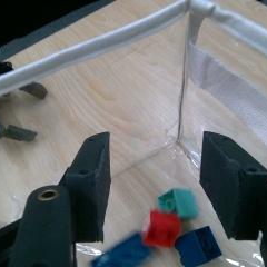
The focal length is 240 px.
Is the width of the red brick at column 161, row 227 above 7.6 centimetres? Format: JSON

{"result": false}

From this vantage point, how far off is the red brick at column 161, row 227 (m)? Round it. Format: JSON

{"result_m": 0.24}

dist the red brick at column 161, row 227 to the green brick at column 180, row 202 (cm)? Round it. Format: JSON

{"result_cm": 4}

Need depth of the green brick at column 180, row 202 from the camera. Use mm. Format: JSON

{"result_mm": 265}

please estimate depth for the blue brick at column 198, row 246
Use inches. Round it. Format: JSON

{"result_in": 9}

